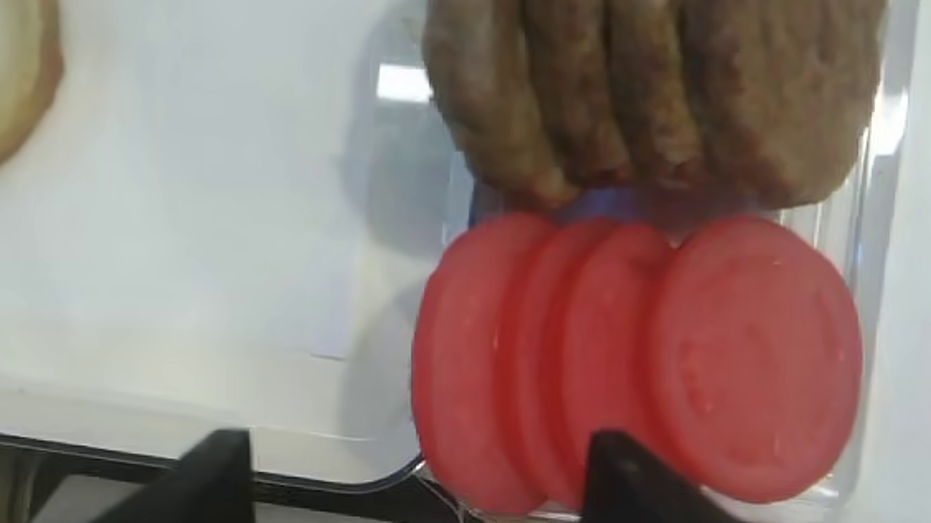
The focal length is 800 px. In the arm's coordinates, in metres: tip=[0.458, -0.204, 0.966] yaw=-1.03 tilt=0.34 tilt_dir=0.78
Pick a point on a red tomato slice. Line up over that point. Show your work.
Red tomato slice: pixel (755, 353)
Going straight down, the gripper lands at: (439, 417)
Gap right in the image ≈ 0.087 m
Gap up in the image ≈ 0.013 m
Image right, in the arm's axes = (cos(yaw), sin(yaw)) = (cos(-1.03), sin(-1.03)) = (0.515, -0.857)
Image up, in the arm's axes = (-sin(yaw), cos(yaw)) = (0.857, 0.515)
Move = gap right · image right + gap up · image up = 0.087 · (0.515, -0.857) + 0.013 · (0.857, 0.515) = (0.056, -0.068) m
New position = tip + move = (0.458, -0.204) + (0.056, -0.068) = (0.514, -0.272) m
Distance to move = √(0.056² + (-0.068)²) = 0.088 m
Lined up to begin with (within 0.02 m)? 0.088 ≥ 0.02, so no
